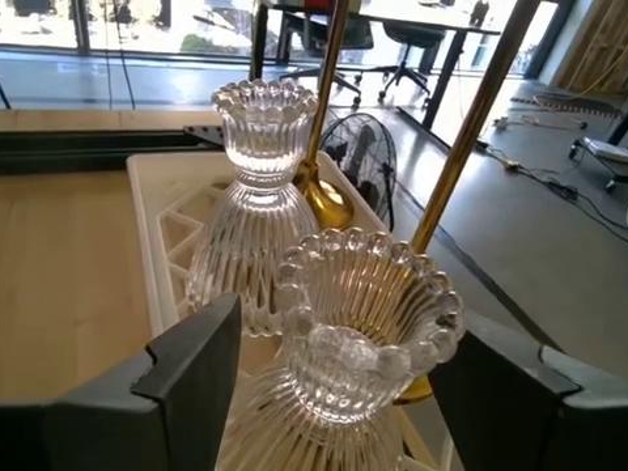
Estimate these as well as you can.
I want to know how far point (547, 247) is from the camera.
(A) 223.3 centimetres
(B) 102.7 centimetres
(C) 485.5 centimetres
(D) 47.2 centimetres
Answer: (A)
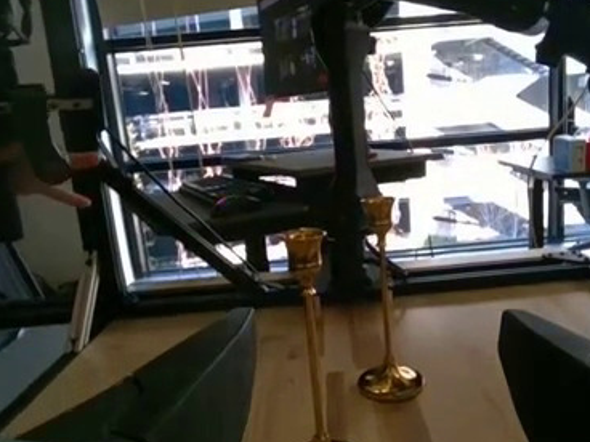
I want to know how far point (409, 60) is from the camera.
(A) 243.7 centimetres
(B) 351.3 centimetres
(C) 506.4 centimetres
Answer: (B)
